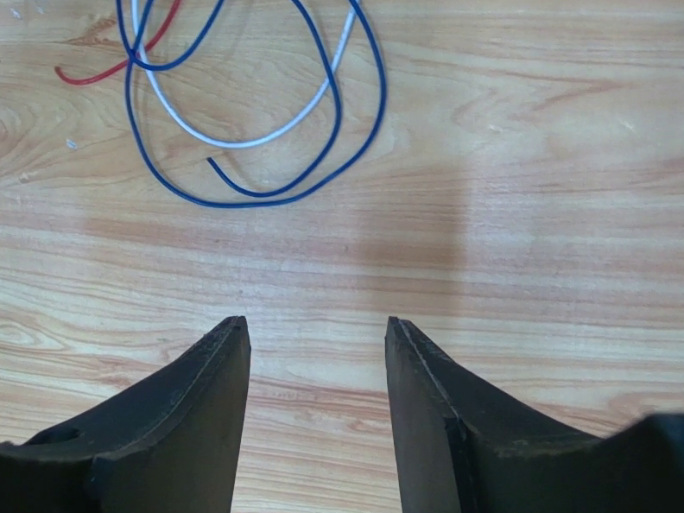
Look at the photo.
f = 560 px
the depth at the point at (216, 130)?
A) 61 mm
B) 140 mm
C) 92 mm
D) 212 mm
D

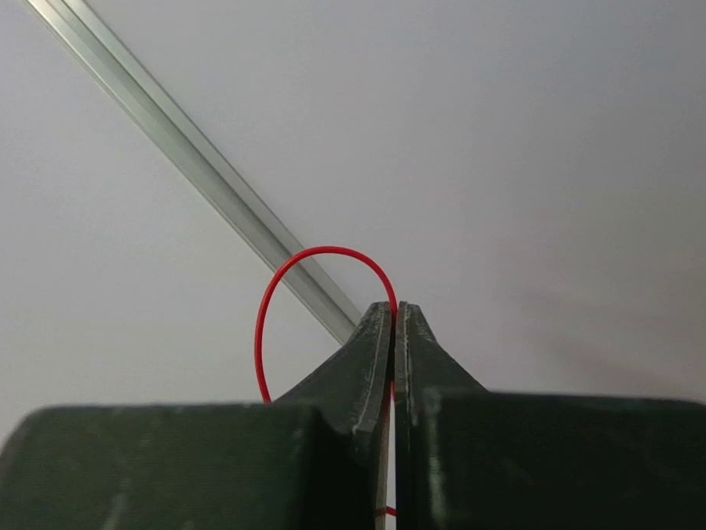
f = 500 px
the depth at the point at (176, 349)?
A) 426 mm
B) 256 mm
A

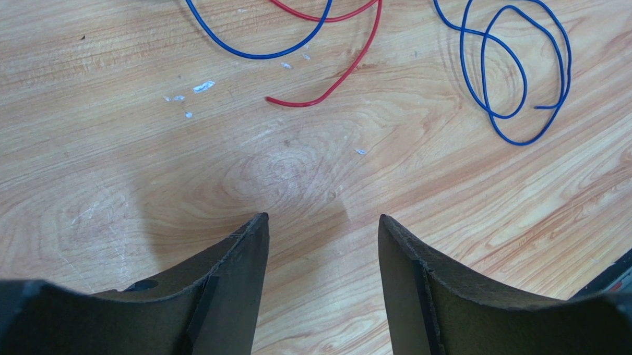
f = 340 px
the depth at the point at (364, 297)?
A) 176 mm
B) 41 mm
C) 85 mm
A

